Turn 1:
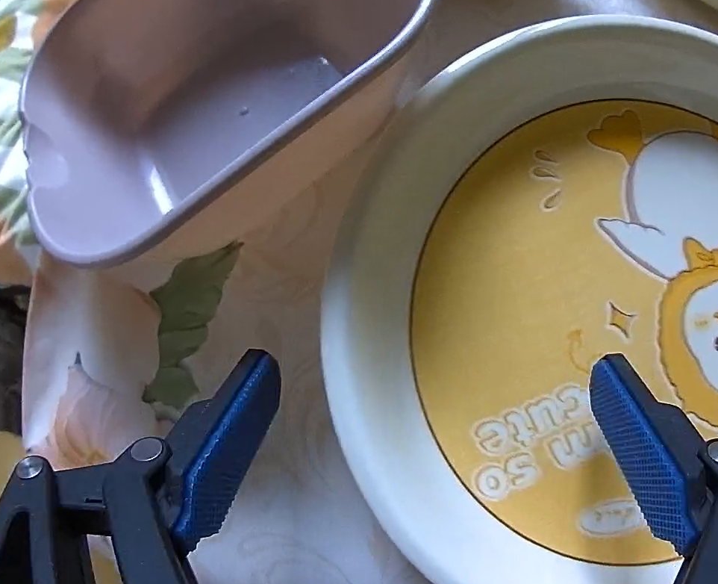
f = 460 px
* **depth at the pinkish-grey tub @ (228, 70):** 0.181m
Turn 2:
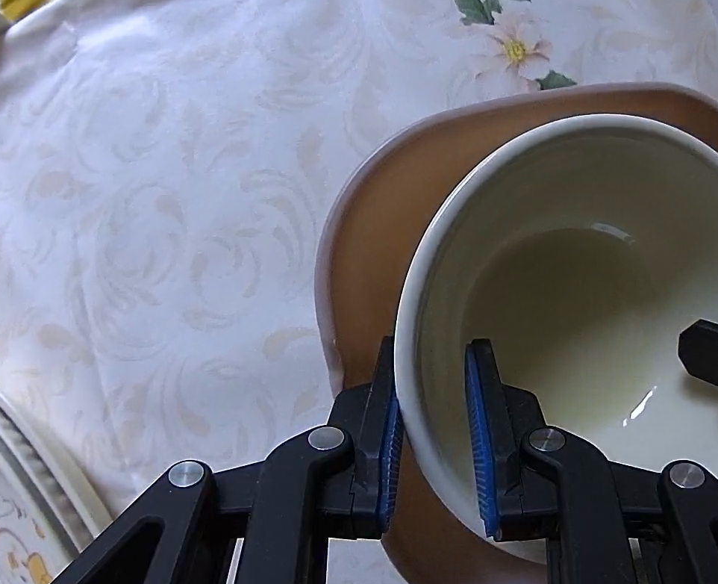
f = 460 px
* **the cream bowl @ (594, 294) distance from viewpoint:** 0.137m
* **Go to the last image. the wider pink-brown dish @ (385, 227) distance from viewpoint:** 0.107m
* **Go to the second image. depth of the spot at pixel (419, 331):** 0.098m
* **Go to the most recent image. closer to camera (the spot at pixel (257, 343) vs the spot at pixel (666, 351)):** the spot at pixel (666, 351)
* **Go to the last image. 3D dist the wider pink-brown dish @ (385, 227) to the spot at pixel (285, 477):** 0.061m
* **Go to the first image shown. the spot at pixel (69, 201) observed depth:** 0.130m
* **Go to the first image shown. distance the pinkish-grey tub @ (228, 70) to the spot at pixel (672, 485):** 0.211m
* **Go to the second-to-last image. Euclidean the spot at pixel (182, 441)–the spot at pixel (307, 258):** 0.081m
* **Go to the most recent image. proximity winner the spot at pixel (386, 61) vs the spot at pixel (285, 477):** the spot at pixel (285, 477)
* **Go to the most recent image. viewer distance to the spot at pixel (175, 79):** 0.181m
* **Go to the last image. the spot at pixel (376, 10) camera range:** 0.177m
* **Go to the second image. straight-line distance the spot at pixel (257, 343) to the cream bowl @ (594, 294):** 0.122m
